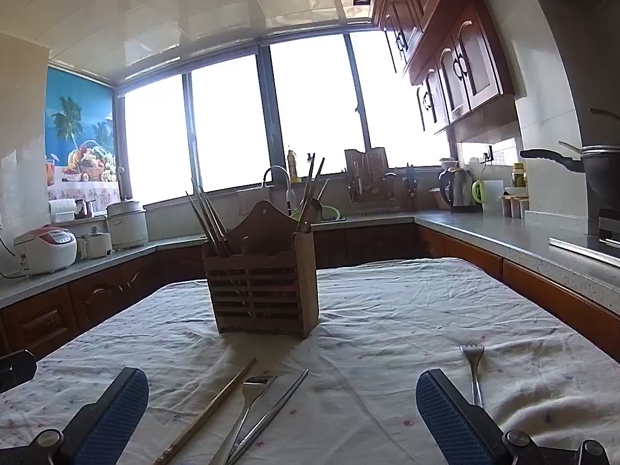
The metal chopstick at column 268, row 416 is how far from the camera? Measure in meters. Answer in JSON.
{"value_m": 0.260}
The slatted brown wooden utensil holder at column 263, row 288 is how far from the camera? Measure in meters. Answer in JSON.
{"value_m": 0.430}
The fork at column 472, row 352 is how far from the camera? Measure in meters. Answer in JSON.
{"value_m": 0.283}
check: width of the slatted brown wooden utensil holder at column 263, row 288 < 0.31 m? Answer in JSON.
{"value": true}
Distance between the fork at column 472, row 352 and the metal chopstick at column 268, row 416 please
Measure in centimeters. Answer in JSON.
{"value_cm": 21.3}
